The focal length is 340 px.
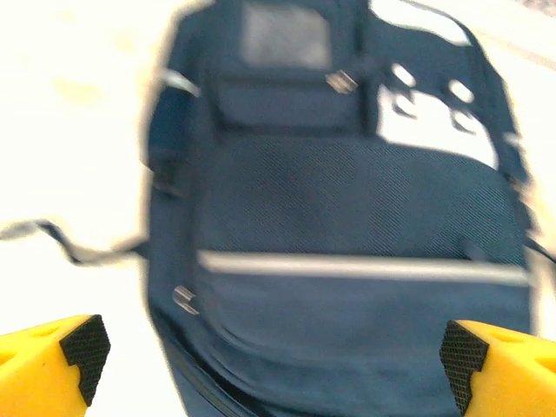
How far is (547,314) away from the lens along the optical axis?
38.9 cm

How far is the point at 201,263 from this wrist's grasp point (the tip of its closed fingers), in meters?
0.144

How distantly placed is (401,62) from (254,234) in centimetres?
21.8

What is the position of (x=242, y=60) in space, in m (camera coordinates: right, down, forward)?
(-0.027, -0.138, 0.311)

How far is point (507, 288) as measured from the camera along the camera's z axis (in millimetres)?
238

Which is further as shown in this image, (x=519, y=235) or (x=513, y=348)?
(x=519, y=235)

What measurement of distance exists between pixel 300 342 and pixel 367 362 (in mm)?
47

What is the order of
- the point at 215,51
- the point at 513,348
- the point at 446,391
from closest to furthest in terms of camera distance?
the point at 513,348 → the point at 446,391 → the point at 215,51

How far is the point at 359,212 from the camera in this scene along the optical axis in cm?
24.6

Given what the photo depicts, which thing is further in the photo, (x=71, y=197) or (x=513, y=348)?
(x=71, y=197)

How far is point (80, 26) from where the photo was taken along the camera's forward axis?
347mm

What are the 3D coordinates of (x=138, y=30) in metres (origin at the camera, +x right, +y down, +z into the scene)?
(-0.143, -0.193, 0.361)

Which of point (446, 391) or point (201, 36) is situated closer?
point (446, 391)

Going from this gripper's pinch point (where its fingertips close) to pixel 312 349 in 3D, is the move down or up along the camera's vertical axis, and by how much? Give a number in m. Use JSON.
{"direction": "down", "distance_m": 0.055}

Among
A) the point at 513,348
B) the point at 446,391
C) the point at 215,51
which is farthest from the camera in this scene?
the point at 215,51

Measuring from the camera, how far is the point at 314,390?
22.6 centimetres

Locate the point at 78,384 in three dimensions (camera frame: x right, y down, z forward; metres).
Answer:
(-0.047, 0.042, 0.082)

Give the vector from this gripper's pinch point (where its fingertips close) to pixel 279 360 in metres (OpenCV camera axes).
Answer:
(0.004, 0.063, 0.127)

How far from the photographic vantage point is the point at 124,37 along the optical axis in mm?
355

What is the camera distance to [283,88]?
30.7 cm

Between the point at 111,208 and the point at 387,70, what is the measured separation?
11.09 inches

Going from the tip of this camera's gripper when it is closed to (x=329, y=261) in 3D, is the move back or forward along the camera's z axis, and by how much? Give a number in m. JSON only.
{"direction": "forward", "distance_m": 0.137}

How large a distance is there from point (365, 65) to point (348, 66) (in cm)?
1.5

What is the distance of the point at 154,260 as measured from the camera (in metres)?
0.265

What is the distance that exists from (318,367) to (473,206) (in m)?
0.171

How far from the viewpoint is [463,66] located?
1.082 ft

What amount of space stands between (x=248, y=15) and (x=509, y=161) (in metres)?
0.274
